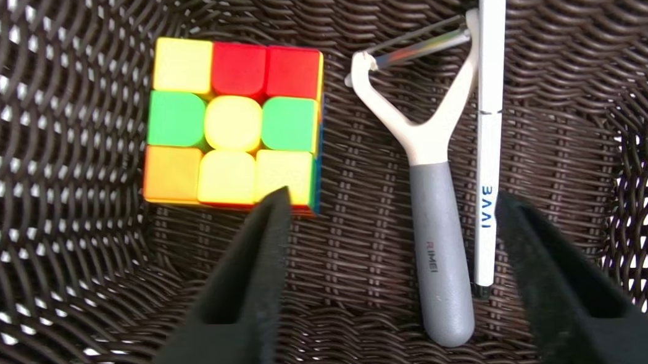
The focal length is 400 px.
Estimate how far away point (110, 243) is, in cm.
16.6
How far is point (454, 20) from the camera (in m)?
0.17
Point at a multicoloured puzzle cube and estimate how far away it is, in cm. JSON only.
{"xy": [232, 123], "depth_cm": 13.4}
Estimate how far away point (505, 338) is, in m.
0.20
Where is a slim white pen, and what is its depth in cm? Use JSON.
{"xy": [488, 145], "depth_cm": 16.6}
